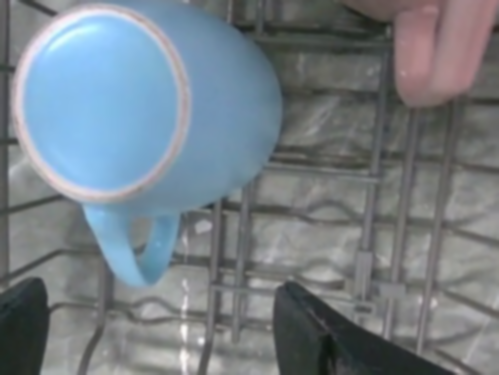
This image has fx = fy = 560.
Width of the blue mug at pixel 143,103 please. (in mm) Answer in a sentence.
The blue mug at pixel 143,103 measures 81 millimeters across.
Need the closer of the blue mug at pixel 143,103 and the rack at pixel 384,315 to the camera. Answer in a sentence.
The nearer to the camera, of the blue mug at pixel 143,103 and the rack at pixel 384,315, is the blue mug.
